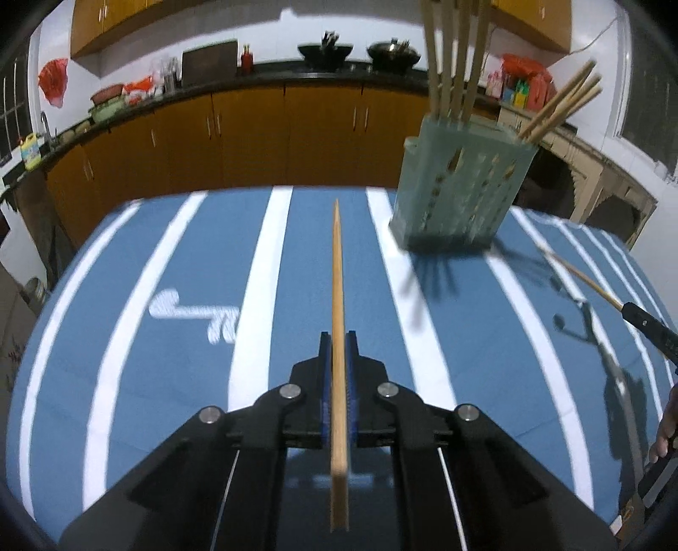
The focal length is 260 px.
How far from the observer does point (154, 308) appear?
7.85 inches

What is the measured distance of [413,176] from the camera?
22.3 cm

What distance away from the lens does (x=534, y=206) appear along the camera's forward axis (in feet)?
3.349

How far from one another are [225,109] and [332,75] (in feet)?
1.845

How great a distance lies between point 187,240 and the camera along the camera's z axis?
268mm

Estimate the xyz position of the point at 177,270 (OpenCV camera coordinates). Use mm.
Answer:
(-168, -6, 235)

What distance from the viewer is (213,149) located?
1.188m

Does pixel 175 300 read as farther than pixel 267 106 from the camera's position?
No

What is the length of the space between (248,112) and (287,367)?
4.360 feet

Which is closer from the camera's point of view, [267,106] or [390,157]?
[267,106]

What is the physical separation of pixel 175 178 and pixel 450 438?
1.709 m

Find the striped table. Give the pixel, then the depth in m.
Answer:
(169, 262), 0.243 m

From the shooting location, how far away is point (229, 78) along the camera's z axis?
4.076 feet

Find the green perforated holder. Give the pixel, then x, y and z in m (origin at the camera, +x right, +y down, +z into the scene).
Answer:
(458,190), at (0.114, -0.082, 0.219)

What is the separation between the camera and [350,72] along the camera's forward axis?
1039mm

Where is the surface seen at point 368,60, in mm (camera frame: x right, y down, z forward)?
(202, -1421, 1272)

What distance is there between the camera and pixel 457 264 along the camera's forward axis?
264 millimetres

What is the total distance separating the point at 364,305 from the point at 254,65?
1.854m

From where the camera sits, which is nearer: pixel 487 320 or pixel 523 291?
pixel 487 320
